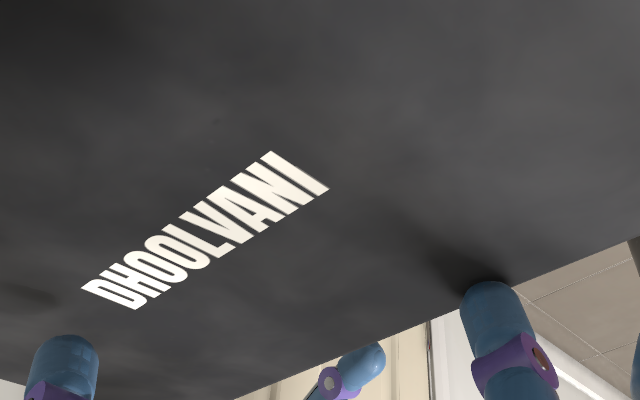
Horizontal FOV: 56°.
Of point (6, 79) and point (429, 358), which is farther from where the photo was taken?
point (429, 358)

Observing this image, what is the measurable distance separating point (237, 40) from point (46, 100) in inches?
2.09

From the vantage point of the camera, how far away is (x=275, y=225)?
0.193 meters

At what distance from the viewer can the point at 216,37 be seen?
137mm

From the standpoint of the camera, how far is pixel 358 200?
18.3 centimetres

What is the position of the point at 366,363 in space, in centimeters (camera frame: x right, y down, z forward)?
(2.7, 9.5, 35.2)

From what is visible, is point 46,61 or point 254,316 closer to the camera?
point 46,61

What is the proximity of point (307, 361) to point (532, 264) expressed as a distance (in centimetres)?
11.3

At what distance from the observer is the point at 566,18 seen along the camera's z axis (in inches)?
5.23

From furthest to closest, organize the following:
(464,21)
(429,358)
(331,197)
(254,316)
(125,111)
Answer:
(429,358) > (254,316) > (331,197) > (125,111) > (464,21)

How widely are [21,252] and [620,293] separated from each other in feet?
6.122

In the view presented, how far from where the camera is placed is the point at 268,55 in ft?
0.463

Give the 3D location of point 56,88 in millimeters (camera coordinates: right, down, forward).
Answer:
(-65, -27, 149)

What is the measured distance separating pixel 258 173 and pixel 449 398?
140.9 cm

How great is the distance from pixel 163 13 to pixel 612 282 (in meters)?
1.849

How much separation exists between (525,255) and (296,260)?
0.078 meters

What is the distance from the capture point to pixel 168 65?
14.3cm

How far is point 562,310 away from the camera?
1855 millimetres

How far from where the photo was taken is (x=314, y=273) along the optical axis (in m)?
0.216

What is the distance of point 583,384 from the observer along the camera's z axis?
2.006m

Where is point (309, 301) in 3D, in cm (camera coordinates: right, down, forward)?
(-0.4, 3.9, 23.1)

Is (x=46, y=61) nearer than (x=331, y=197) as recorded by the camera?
Yes

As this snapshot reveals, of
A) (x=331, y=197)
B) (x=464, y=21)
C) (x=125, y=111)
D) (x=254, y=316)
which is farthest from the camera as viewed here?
(x=254, y=316)
